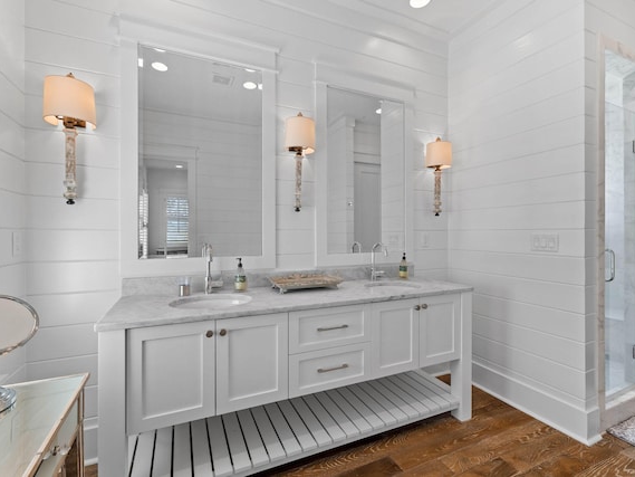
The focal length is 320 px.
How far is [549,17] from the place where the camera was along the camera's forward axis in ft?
6.74

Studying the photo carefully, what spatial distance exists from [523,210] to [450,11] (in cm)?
162

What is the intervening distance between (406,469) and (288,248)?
1.42m

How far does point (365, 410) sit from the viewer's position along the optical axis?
76.2 inches

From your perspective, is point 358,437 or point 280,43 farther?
point 280,43

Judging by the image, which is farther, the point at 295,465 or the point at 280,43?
the point at 280,43

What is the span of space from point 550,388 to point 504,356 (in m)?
0.33

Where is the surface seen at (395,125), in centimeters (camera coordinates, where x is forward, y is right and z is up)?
(257, 63, 91)

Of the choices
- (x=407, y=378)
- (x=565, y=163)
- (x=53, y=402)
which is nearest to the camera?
(x=53, y=402)

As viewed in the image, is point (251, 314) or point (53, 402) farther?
point (251, 314)

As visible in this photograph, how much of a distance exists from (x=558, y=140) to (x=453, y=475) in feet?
6.64

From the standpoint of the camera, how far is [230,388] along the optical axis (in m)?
1.46

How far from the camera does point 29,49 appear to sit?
159 cm

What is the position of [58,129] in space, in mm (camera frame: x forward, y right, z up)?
(1640, -1374, 579)

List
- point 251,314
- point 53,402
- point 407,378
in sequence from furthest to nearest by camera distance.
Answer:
point 407,378, point 251,314, point 53,402

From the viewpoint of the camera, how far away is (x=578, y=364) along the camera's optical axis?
6.29 ft

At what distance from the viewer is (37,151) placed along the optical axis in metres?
1.61

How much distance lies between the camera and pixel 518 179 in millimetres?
2252

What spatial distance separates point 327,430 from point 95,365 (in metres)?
1.34

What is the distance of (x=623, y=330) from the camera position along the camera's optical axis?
7.14 feet

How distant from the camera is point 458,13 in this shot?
2.47 metres

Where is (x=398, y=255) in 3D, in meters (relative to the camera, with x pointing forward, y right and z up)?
(2.58, 0.66, -0.14)

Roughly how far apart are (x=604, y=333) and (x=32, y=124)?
136 inches
